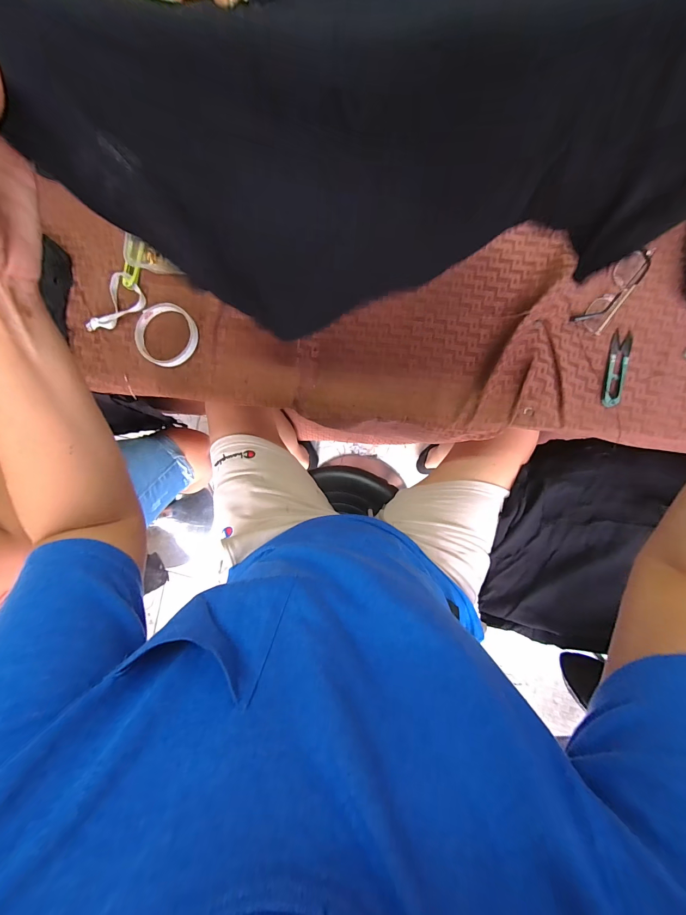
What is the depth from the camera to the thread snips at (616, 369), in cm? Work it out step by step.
Opposite edges: (618, 332), (605, 408)
Real size parallel to the image plane ≈ 10.2 cm
Size in pixels = √((618 − 605)² + (408 − 332)²) = 77 px
Focal length ≈ 330 px
Depth = focal length × real size ÷ size in pixels = 330 × 10.2 ÷ 77 = 43.7 cm
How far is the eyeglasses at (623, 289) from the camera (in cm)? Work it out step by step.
Opposite edges: (650, 248), (584, 328)
Real size parallel to the image plane ≈ 13.4 cm
Size in pixels = √((650 − 584)² + (328 − 248)²) = 104 px
Depth = focal length × real size ÷ size in pixels = 330 × 13.4 ÷ 104 = 42.5 cm
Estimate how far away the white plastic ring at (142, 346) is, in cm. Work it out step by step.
Opposite edges: (167, 302), (167, 368)
Real size parallel to the image plane ≈ 9.2 cm
Size in pixels = 368 − 302 = 66 px
Depth = focal length × real size ÷ size in pixels = 330 × 9.2 ÷ 66 = 46.0 cm
